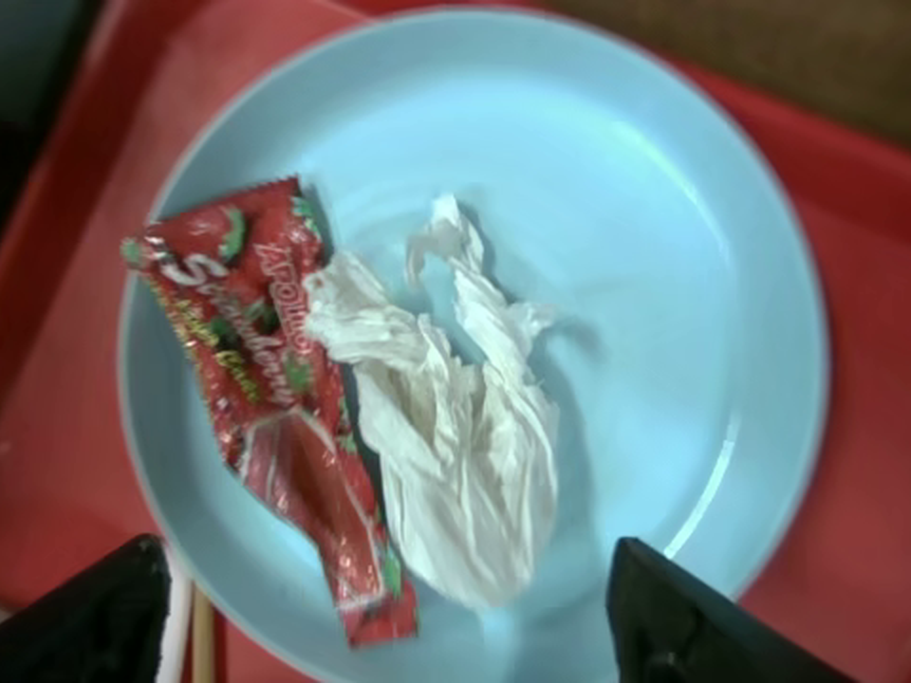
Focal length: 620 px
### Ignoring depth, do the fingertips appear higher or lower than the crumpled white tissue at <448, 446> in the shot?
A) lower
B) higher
A) lower

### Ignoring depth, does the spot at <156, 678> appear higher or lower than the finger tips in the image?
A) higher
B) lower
B) lower

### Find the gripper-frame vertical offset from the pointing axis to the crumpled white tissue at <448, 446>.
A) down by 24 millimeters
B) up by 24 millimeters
A) down by 24 millimeters

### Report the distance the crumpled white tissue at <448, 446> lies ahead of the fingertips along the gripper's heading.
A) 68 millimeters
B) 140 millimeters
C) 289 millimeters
A) 68 millimeters

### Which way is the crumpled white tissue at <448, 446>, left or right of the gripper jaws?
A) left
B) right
B) right

